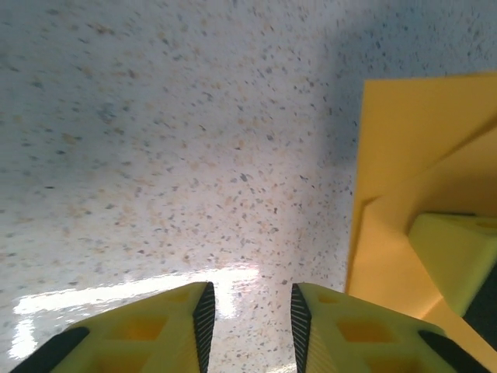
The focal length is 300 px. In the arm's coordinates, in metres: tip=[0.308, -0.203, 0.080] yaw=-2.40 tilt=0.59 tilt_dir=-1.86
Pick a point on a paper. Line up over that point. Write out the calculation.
Paper: pixel (412, 148)
Where the gripper would land: (184, 231)
Gap right in the image ≈ 0.082 m
Gap up in the image ≈ 0.043 m
Image right, in the arm's axes = (cos(yaw), sin(yaw)) = (cos(-2.40), sin(-2.40)) = (-0.737, -0.675)
Image up, in the arm's axes = (-sin(yaw), cos(yaw)) = (0.675, -0.737)
Move = gap right × image right + gap up × image up = 0.082 × (-0.737, -0.675) + 0.043 × (0.675, -0.737) = (-0.031, -0.087) m
New position = tip + move = (0.308, -0.203) + (-0.031, -0.087) = (0.277, -0.290) m
Distance to move = √((-0.031)² + (-0.087)²) = 0.092 m
Already lined up (within 0.02 m)? 0.092 ≥ 0.02, so no
